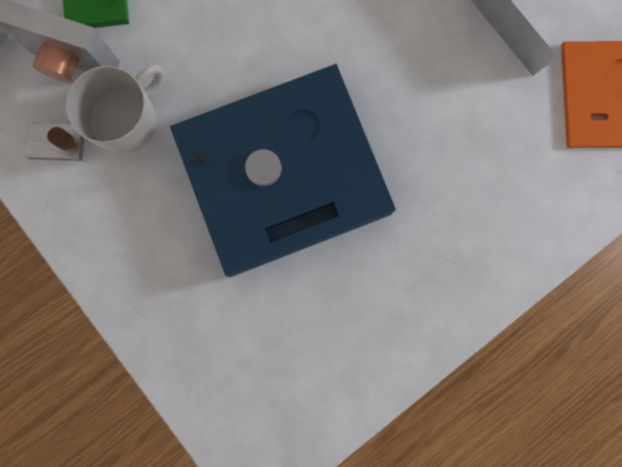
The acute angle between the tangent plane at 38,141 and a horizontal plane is 0°.
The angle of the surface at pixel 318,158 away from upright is 90°.
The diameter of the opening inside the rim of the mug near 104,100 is 0.078 m.
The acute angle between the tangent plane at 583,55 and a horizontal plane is 0°.
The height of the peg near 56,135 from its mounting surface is 0.025 m.
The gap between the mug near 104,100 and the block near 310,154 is 0.023 m.
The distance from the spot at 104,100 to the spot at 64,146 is 0.069 m.
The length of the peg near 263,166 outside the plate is 0.010 m.
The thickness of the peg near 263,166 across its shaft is 0.037 m.
